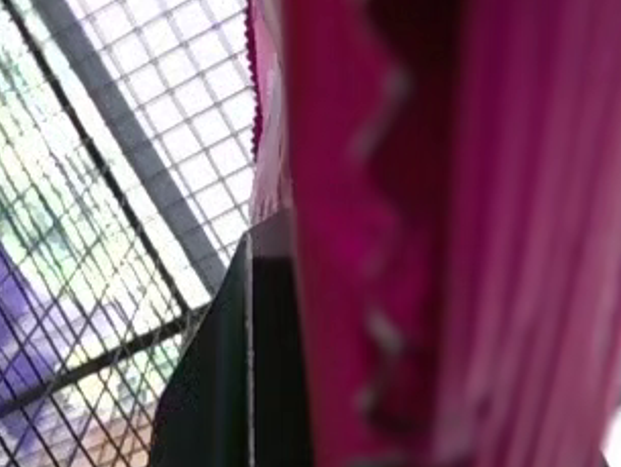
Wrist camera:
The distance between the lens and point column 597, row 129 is 44 mm.
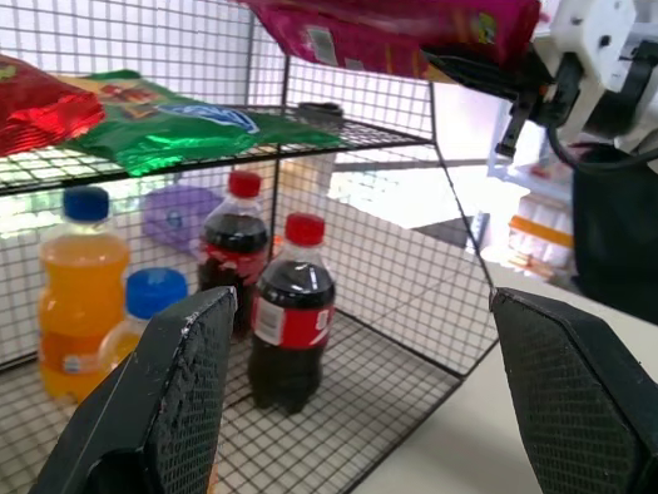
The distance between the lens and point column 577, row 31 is 246 mm.
